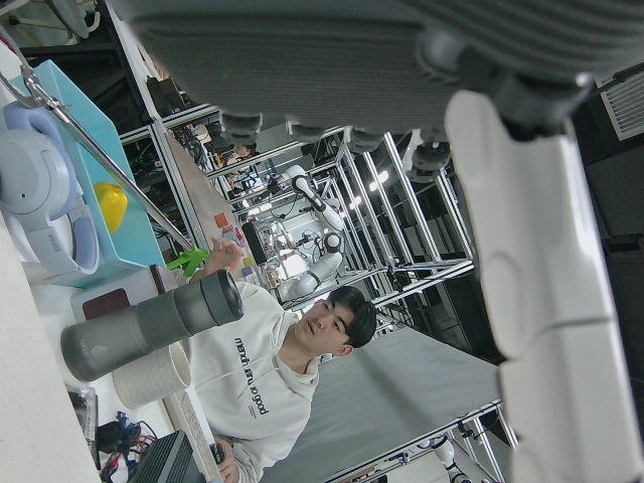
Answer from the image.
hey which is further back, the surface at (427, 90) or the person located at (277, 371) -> the person located at (277, 371)
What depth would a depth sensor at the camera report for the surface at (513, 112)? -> approx. 73 mm
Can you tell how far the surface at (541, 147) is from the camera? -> approx. 72 mm
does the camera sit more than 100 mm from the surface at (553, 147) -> no
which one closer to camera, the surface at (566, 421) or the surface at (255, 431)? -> the surface at (566, 421)
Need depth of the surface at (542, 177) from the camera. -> approx. 73 mm
